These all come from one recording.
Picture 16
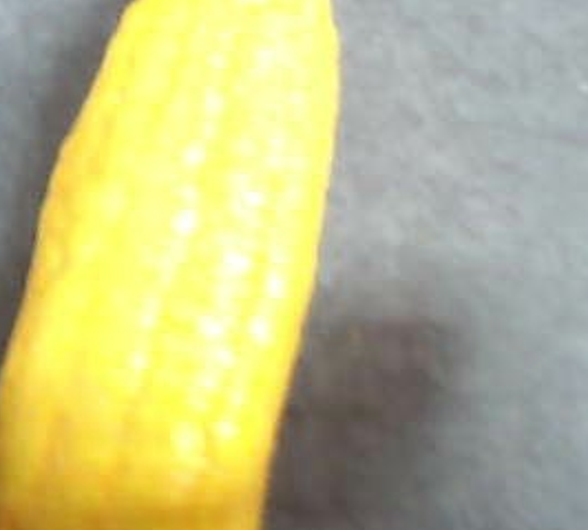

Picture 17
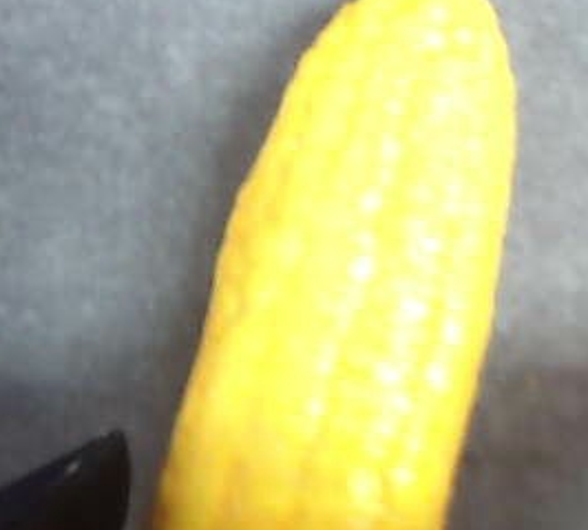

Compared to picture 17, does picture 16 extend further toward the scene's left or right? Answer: Right
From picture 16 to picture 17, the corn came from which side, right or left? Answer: Left
